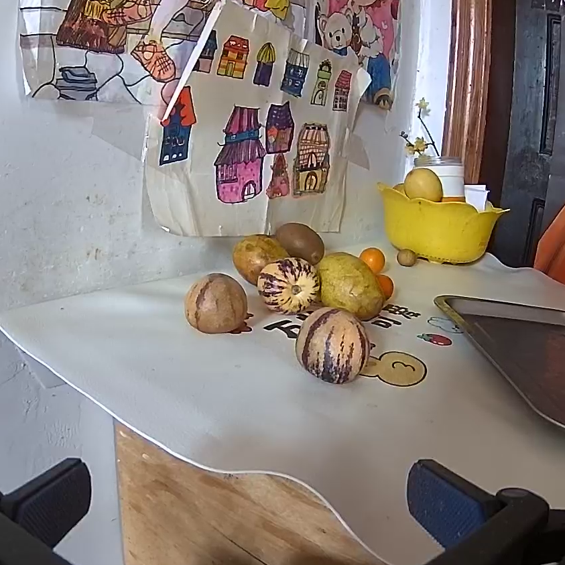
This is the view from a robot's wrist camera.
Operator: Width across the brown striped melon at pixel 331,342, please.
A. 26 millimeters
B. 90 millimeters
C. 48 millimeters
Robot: C.
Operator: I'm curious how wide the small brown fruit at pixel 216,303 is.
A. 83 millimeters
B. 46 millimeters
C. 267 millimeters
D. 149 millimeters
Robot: B.
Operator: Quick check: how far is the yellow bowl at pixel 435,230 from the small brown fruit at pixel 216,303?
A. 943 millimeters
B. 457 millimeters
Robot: B.
